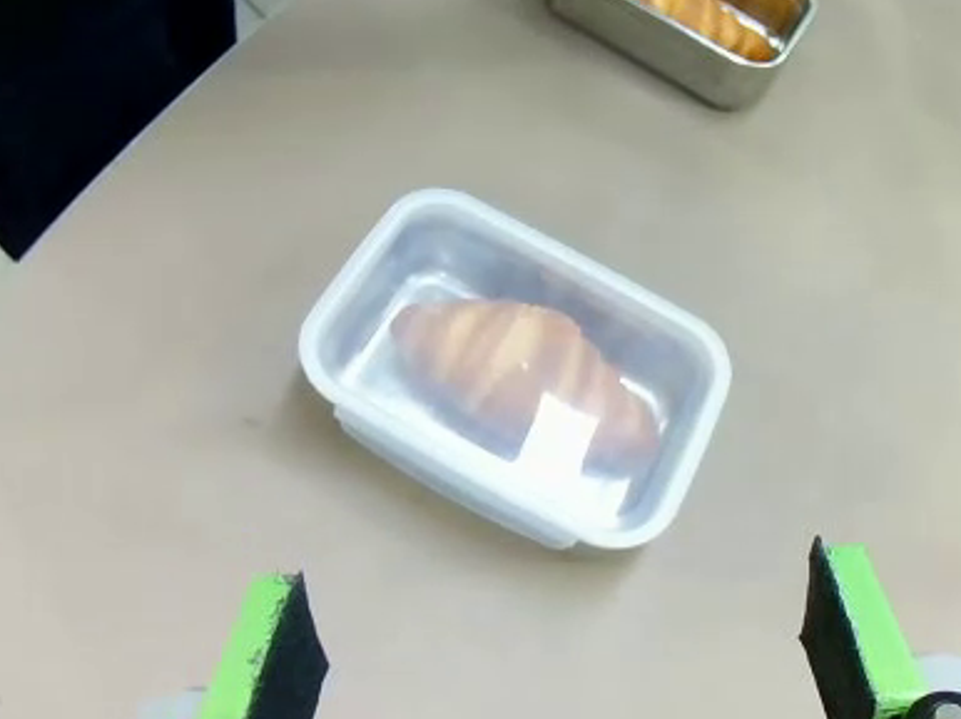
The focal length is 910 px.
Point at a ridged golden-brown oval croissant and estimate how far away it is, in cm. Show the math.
Position in the image: (494, 354)
Endpoints: (402, 353), (644, 400)
Size in the image = sqrt((644 - 402)^2 + (400 - 353)^2) = 247 px
True size ≈ 13.1 cm
Depth = focal length * true size / size in the image = 910 * 13.1 / 247 = 48.3 cm
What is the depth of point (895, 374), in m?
0.540
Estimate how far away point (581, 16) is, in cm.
61.5
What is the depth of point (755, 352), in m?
0.525
